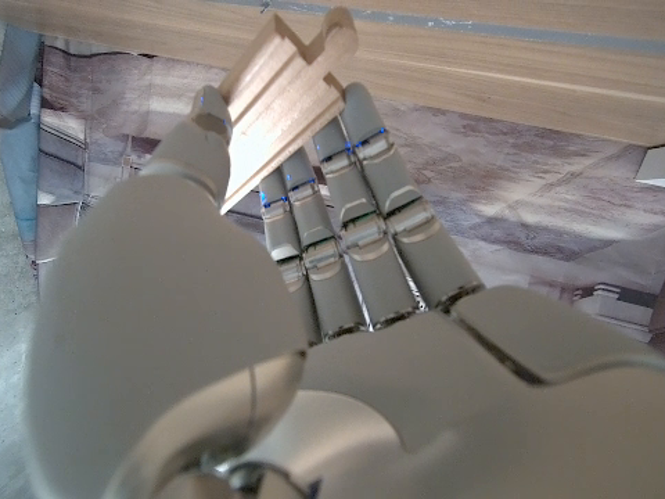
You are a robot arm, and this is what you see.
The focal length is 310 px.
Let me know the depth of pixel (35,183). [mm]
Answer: About 743 mm from the camera.
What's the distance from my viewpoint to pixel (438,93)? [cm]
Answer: It's about 49.6 cm away.
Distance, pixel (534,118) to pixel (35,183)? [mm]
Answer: Around 1132 mm, point to point.
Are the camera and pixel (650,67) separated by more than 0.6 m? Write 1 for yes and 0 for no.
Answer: 0
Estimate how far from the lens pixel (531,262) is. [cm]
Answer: The depth is 54.1 cm.
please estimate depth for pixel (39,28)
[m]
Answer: That's 0.636 m.
